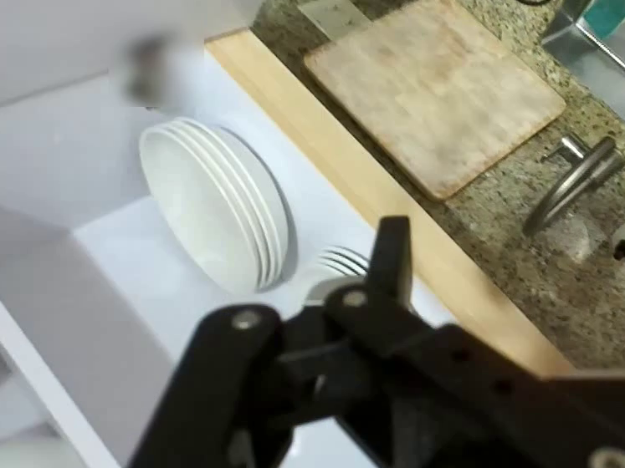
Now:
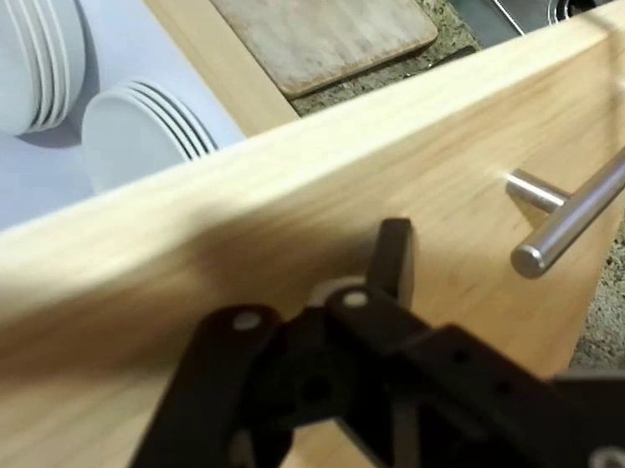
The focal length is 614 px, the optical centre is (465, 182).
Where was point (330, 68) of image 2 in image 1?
[474, 165]
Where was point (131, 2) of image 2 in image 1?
[324, 185]
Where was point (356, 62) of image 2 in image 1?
[495, 153]
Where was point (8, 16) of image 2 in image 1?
[235, 217]
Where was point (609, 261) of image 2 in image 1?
out of view
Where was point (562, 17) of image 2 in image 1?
out of view
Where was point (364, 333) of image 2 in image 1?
on the gripper
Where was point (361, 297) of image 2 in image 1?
on the gripper
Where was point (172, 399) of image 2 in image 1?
on the gripper
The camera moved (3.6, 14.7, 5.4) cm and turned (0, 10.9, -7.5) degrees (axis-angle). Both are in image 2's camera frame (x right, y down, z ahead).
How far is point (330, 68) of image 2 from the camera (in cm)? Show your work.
Match in image 1: (474, 165)
Lens distortion: small
Corrected for the turn = (474, 165) rotated by (0, -10.9, 7.5) degrees = (359, 158)
Parallax in y = 158 - 68 = 90 px
Pixels from centre = 158 - 182 = -24 px
Depth = (focal length * move down - pixels from centre * move ahead) / parallax = (614 * 14.7 - (-24) * 5.4) / 90 = (9025.8 - (-129.6)) / 90 = 9155.4 / 90 = 101.7 cm
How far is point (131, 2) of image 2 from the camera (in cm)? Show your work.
Match in image 1: (324, 185)
Lens distortion: small
Corrected for the turn = (324, 185) rotated by (0, -10.9, 7.5) degrees = (195, 158)
Parallax in y = 158 - 2 = 156 px
Pixels from centre = 158 - 182 = -24 px
Depth = (focal length * move down - pixels from centre * move ahead) / parallax = (614 * 14.7 - (-24) * 5.4) / 156 = (9025.8 - (-129.6)) / 156 = 9155.4 / 156 = 58.7 cm
